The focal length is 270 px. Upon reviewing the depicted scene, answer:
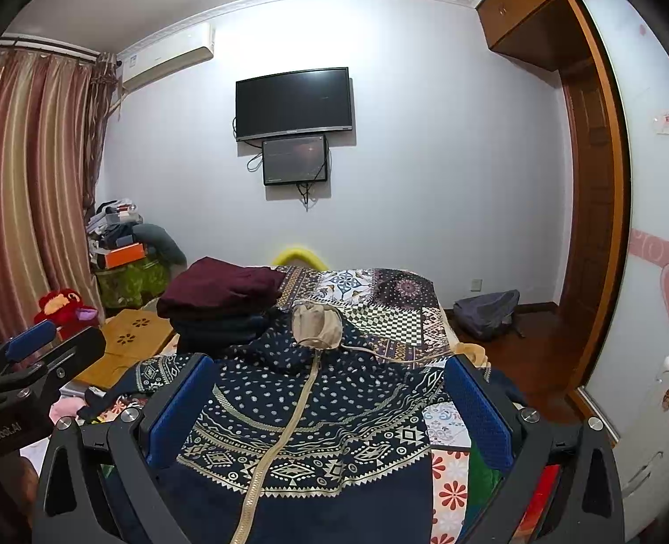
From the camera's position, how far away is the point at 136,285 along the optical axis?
1365 mm

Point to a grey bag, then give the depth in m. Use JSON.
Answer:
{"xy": [486, 313], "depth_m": 1.436}

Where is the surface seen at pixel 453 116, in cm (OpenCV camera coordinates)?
(74.4, -97.1, 137.4)

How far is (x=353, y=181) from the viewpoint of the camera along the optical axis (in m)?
1.549

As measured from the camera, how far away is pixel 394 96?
4.478ft

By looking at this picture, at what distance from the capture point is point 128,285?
4.386 feet

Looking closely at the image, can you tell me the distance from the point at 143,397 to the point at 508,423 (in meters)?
0.576

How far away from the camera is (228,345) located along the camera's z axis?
559mm

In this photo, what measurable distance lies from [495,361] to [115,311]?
2.388 m

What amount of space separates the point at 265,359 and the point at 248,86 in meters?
1.585

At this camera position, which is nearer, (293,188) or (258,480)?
(258,480)

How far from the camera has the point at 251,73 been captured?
133.8 cm

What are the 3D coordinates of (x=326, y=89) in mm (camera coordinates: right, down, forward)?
(-37, -1065, 1324)

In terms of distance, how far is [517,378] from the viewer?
1082mm

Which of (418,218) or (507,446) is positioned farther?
(418,218)

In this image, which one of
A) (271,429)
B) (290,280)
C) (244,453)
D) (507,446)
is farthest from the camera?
(290,280)

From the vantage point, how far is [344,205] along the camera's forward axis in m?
1.597

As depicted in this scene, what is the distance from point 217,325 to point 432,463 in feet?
1.625
